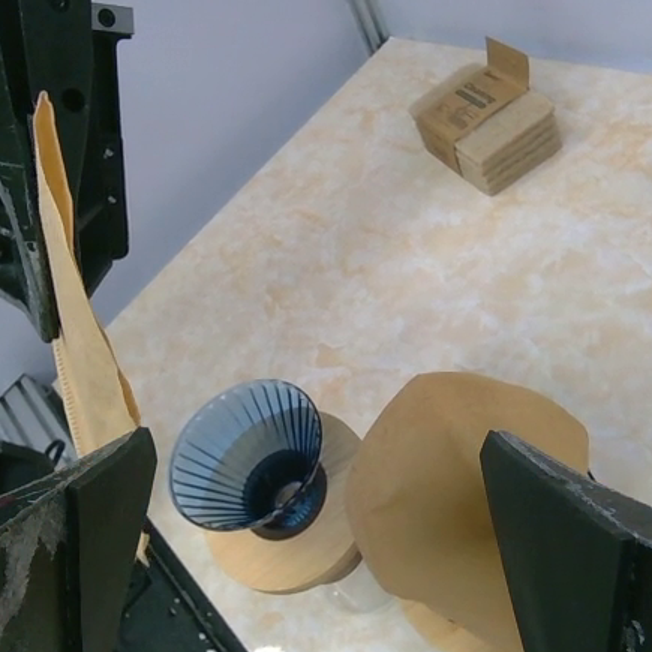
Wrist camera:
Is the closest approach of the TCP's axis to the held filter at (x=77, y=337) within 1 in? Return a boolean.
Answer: False
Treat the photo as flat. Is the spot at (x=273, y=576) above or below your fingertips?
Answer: Below
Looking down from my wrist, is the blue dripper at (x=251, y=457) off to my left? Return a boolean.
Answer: True
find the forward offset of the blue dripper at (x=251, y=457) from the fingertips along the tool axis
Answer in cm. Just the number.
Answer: 12.0
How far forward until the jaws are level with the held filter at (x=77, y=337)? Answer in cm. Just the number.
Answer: 3.5
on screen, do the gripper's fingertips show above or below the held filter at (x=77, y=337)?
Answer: Below
